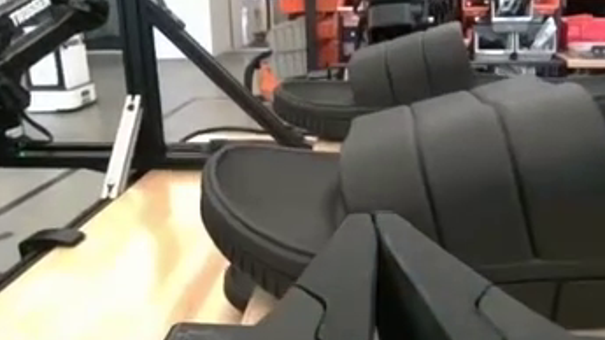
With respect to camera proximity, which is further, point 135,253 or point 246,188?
point 135,253

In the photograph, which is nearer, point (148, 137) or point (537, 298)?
point (537, 298)

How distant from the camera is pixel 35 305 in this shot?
46.6 cm

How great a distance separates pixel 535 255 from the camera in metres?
0.154

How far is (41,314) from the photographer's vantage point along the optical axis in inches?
17.90

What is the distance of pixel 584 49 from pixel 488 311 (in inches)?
81.80

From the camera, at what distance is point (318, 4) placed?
231.0 centimetres

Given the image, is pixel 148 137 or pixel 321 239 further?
pixel 148 137

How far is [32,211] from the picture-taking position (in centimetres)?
249.2

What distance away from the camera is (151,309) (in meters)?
0.456

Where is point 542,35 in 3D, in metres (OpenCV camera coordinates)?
(0.821, -0.459, 1.891)

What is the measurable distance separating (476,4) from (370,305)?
82.39 inches

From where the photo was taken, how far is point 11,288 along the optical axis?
19.44 inches

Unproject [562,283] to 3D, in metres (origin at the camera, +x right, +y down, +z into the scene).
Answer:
(0.071, 0.031, 0.155)

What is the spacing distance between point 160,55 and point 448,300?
2.640 feet

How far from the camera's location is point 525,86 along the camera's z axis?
171 mm

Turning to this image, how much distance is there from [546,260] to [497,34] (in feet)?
6.346

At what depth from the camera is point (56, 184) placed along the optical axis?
9.249 feet

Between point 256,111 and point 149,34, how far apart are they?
16.7cm

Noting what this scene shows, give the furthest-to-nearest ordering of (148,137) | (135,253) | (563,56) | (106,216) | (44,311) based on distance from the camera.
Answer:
(563,56), (148,137), (106,216), (135,253), (44,311)

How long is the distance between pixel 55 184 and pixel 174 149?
2281 mm

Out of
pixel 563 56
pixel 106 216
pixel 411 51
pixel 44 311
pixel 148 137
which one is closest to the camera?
pixel 411 51

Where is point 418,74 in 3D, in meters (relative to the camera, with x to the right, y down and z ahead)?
(0.075, -0.062, 0.365)
